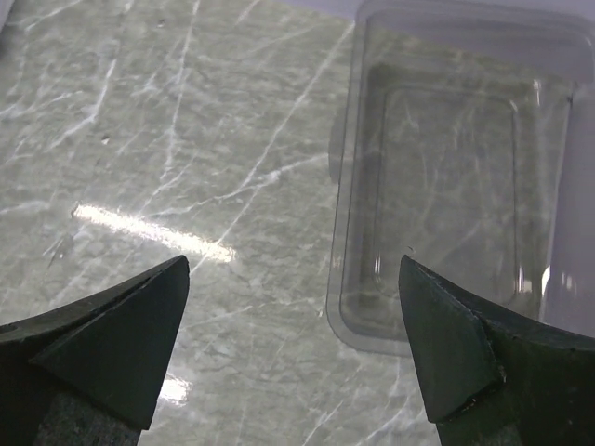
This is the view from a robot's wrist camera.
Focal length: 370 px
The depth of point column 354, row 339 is 43.5 cm.
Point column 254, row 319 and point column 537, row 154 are 43.9 cm apart.
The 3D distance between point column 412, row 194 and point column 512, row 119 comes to 18.9 cm.
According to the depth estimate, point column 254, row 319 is 43.8 cm from the camera.
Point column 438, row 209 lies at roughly 47.6 cm from the camera.
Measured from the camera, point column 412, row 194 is 48.0 cm away.
